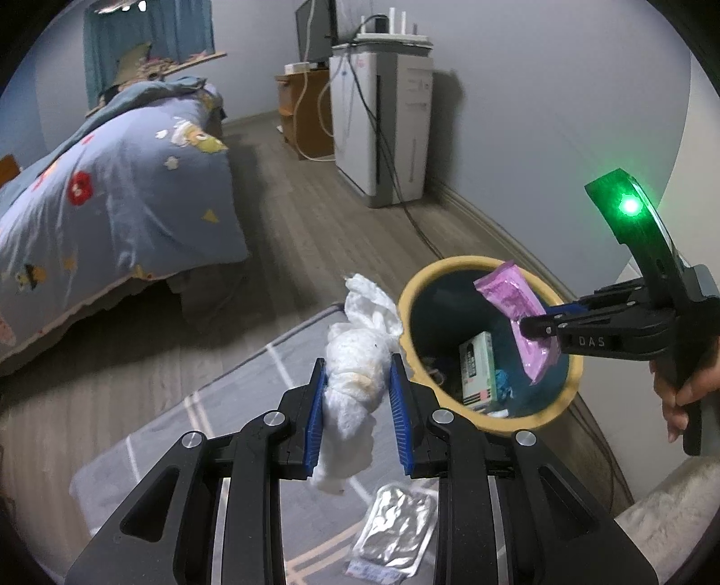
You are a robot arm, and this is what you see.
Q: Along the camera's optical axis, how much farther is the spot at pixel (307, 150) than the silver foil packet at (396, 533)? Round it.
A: I'd say 114 cm.
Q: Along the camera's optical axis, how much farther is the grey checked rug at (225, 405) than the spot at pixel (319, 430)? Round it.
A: I'd say 20 cm.
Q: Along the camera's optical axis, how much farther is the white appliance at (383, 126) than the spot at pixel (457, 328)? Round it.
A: I'd say 28 cm.
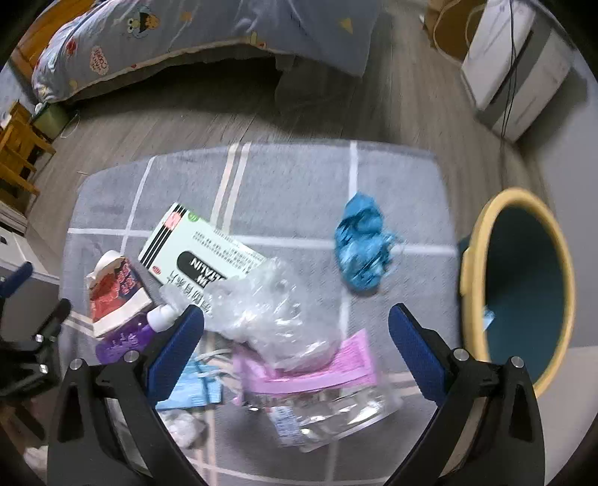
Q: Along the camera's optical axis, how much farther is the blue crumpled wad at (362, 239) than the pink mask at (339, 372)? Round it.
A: I'd say 3 cm.
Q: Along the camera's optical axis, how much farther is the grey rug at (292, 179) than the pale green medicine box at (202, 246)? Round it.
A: I'd say 3 cm.
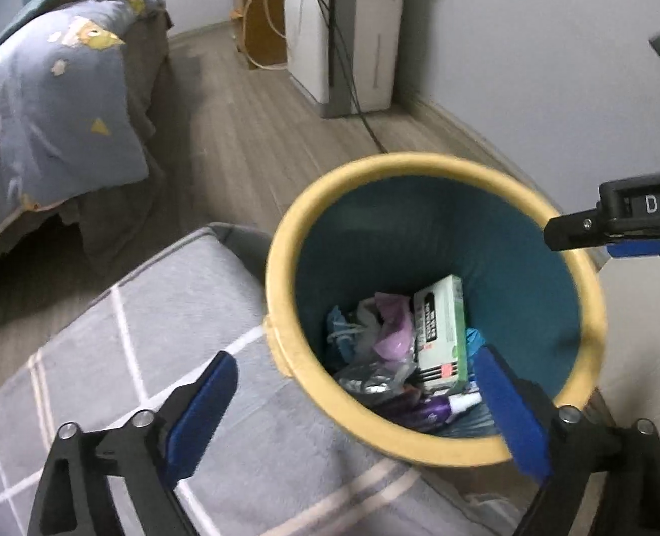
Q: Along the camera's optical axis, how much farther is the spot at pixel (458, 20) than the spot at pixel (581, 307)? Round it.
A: I'd say 34 cm.
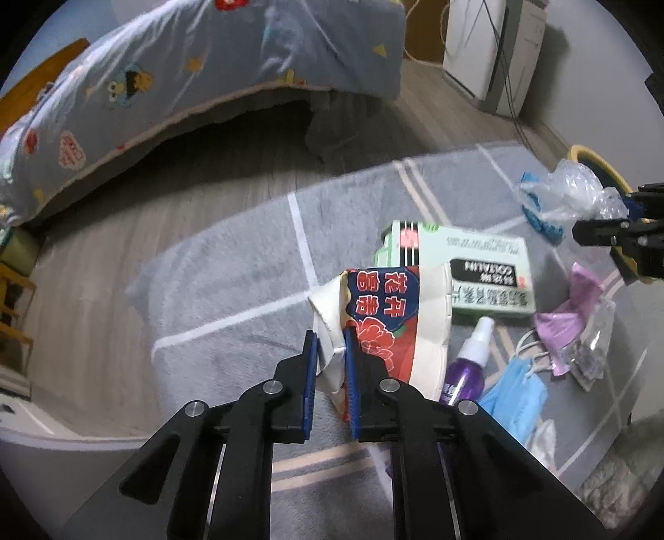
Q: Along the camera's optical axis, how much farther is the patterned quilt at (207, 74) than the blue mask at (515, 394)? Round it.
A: I'd say 24 cm.
